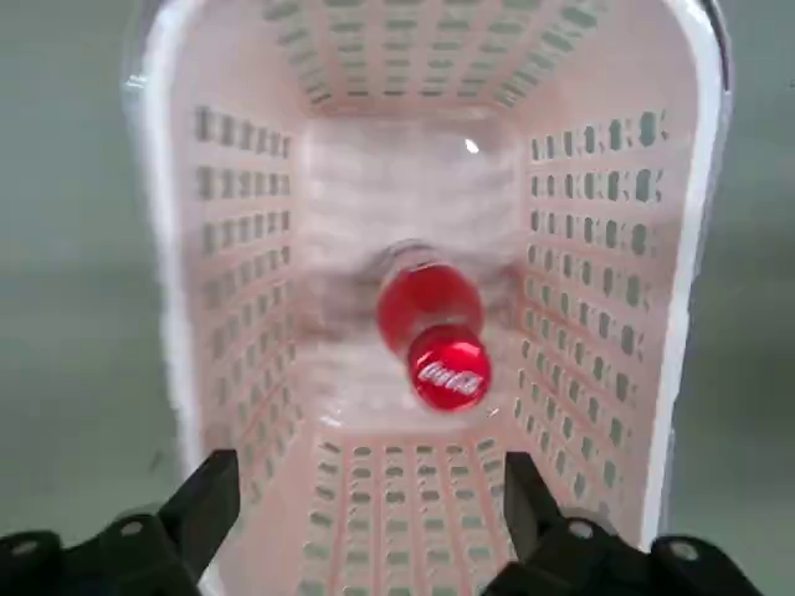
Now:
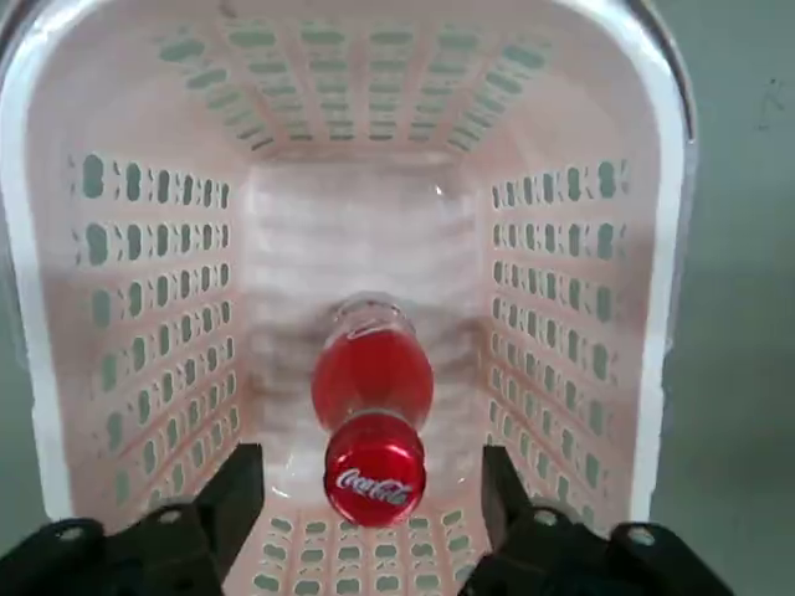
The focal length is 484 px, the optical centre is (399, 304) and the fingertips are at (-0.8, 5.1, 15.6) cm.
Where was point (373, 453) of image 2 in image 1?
[449, 351]
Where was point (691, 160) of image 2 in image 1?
[725, 110]
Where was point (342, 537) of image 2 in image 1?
[387, 458]
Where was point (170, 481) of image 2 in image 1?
[249, 397]
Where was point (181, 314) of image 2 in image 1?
[257, 252]
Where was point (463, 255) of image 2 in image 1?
[502, 205]
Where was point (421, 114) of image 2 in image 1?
[474, 71]
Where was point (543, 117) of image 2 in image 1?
[590, 73]
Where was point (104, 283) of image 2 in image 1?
[210, 218]
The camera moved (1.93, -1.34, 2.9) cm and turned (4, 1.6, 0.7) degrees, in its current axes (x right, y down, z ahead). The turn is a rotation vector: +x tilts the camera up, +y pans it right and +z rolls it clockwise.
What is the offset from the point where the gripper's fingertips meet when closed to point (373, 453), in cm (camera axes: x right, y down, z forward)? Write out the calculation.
Same point in image 1: (449, 351)
Lens distortion: small
With the camera's turn undone = (449, 351) rotated by (-4, -1.6, -0.7) degrees = (437, 385)
Parallax in y = 385 - 453 = -68 px
Pixels from centre = 385 - 304 = 81 px
Depth = (focal length · move down - pixels from centre · move ahead) / parallax = (484 · (-1.34) - 81 · 2.9) / (-68) = (-648.56 - 234.9) / (-68) = -883.46 / (-68) = 13.0 cm
Right of the camera = (x - centre x) · depth / focal length = (373 - 399) · 13.0 / 484 = -0.7 cm
Down from the camera = (y - centre y) · depth / focal length = (453 - 304) · 13.0 / 484 = 4.0 cm
From the fingertips = (right, down, depth) - fingertips = (-0.7, 4.0, 13.0) - (-0.8, 5.1, 15.6) = (0.1, -1.1, -2.6) cm
Between the fingers? maybe
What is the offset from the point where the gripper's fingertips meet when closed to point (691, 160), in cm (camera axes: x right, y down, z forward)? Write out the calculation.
Same point in image 1: (725, 110)
Lens distortion: small, but the parallax is too slight for a reliable depth
Depth by eye ≈ 14.0 cm
Right of the camera = (x - centre x) · depth / focal length = (691 - 399) · 14.0 / 484 = 8.4 cm
Down from the camera = (y - centre y) · depth / focal length = (160 - 304) · 14.0 / 484 = -4.2 cm
From the fingertips = (right, down, depth) - fingertips = (8.4, -4.2, 14.0) - (-0.8, 5.1, 15.6) = (9.2, -9.3, -1.6) cm
Between the fingers? no
